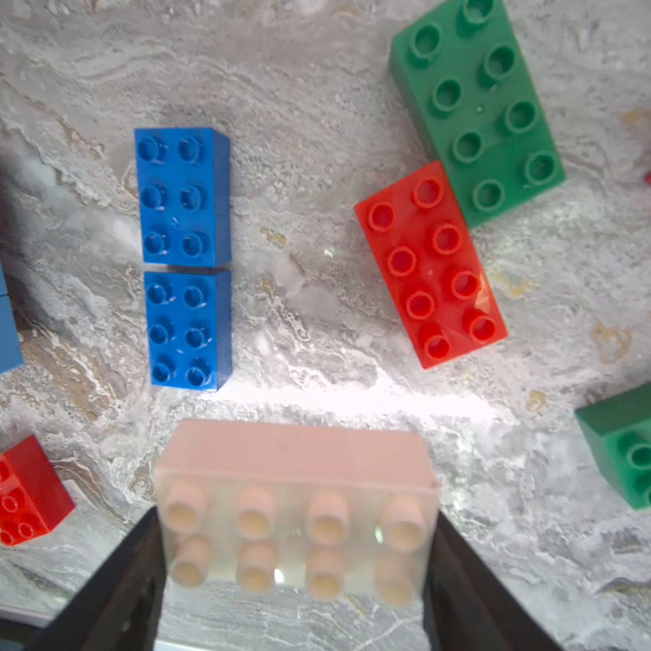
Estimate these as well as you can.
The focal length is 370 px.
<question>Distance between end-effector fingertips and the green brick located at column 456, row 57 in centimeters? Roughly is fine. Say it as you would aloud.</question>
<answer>fourteen centimetres</answer>
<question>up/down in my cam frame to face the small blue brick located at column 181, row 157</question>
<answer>up</answer>
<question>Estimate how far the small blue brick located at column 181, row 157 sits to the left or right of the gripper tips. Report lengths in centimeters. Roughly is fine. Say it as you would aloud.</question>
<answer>left four centimetres</answer>
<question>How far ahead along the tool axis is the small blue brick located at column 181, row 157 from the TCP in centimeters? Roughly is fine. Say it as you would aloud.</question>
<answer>eight centimetres</answer>
